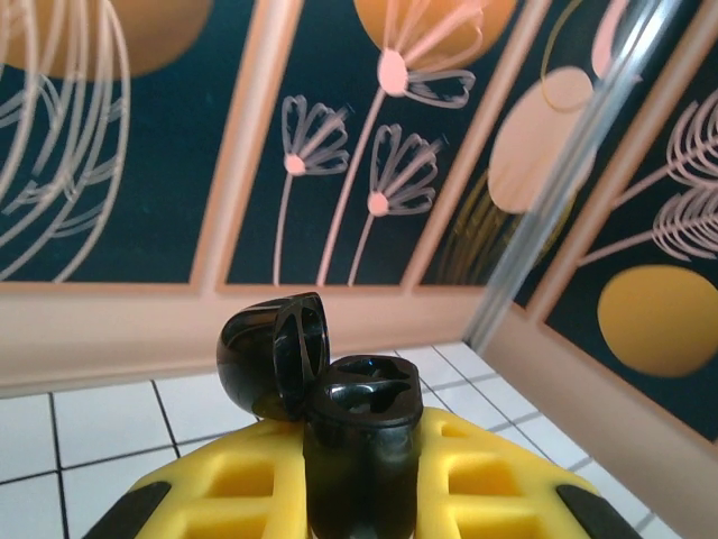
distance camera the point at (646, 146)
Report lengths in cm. approx. 72.2 cm
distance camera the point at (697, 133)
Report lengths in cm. approx. 67.1 cm
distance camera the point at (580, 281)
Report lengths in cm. approx. 80.2 cm
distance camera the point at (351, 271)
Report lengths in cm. approx. 66.4 cm
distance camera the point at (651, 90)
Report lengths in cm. approx. 71.8 cm
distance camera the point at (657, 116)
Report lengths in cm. approx. 71.1 cm
